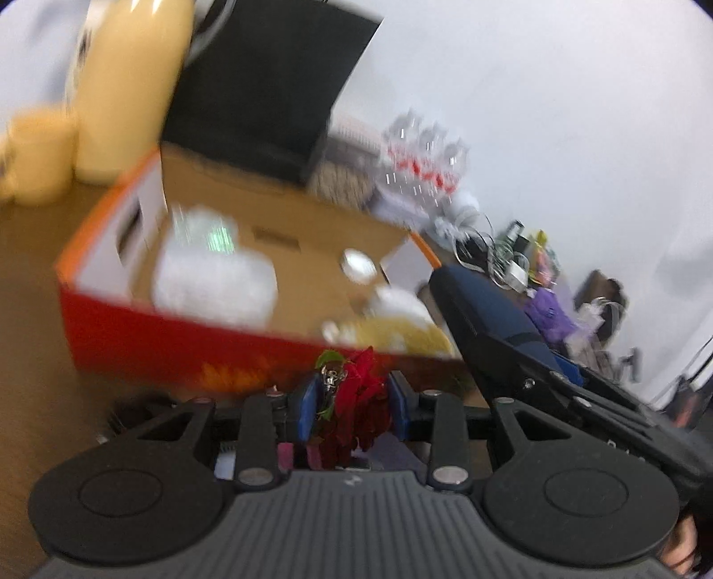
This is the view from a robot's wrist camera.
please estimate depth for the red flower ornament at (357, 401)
roughly 12.8 centimetres
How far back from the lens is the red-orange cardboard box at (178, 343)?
roughly 15.2 centimetres
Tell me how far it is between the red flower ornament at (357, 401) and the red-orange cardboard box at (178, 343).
roughly 9.5 centimetres
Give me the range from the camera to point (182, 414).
roughly 8.2 centimetres
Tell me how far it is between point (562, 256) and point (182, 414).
roughly 110.2 centimetres
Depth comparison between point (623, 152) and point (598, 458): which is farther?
point (623, 152)
